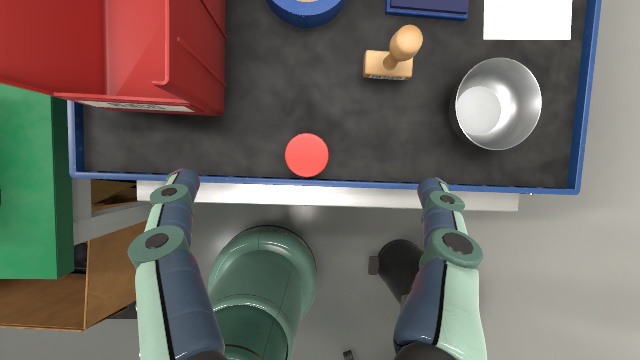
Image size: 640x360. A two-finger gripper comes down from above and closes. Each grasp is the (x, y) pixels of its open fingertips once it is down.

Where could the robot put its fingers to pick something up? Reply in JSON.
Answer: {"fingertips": [[388, 22], [411, 80]]}

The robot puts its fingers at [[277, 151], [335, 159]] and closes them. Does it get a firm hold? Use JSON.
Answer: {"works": true}

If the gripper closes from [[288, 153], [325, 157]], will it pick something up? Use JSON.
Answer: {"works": false, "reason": "too_narrow"}

